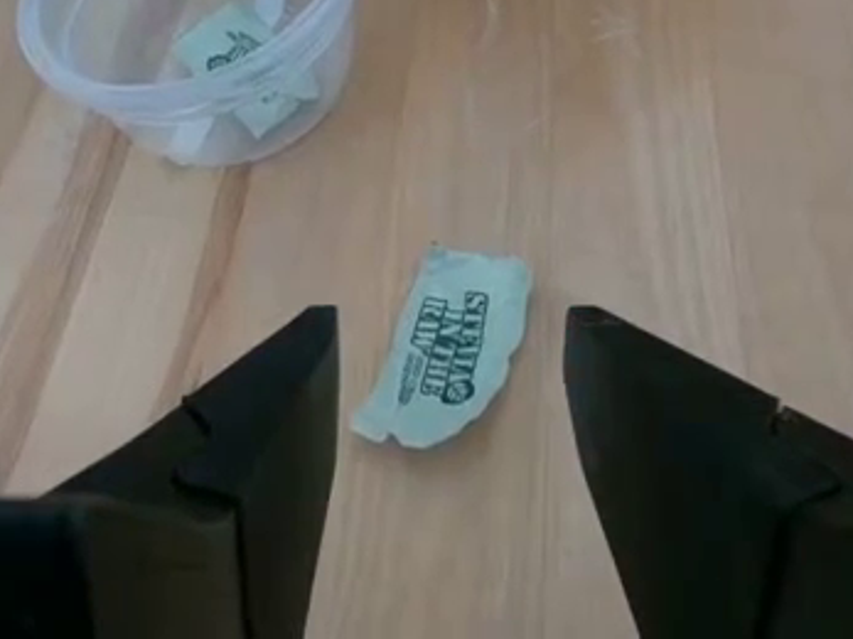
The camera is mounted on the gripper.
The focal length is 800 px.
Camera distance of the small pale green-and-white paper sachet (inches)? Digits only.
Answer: 7.9
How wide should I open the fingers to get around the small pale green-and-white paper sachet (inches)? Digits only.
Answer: 1.2
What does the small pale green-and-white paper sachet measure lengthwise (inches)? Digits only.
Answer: 2.2
